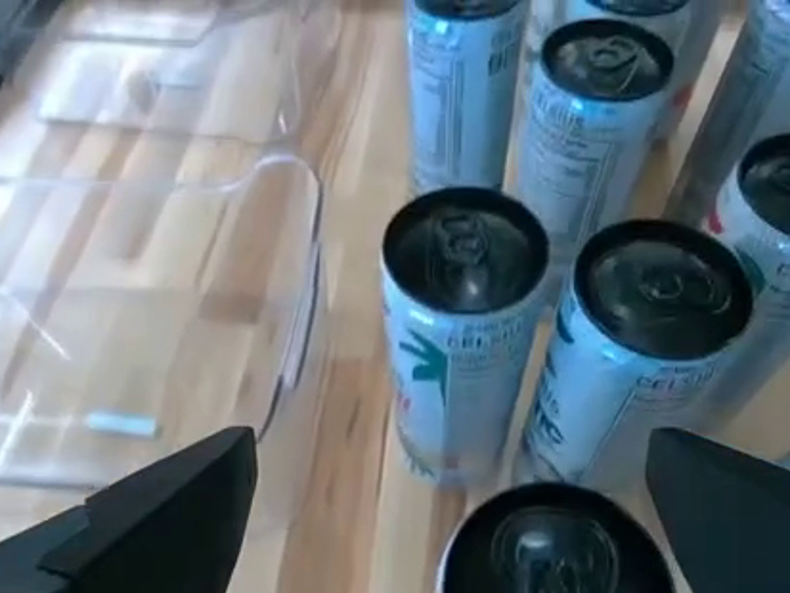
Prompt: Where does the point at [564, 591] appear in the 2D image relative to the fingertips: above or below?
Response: below

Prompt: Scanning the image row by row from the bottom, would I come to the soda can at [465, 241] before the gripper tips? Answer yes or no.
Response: no

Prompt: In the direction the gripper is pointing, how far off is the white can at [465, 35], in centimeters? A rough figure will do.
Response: ~21 cm

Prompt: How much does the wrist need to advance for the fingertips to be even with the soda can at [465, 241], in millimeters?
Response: ~107 mm

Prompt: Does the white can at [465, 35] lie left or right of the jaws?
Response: right

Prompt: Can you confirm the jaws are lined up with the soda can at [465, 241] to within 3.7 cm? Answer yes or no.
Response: yes

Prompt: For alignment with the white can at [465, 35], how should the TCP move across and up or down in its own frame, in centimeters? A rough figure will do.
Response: right by 2 cm, up by 9 cm

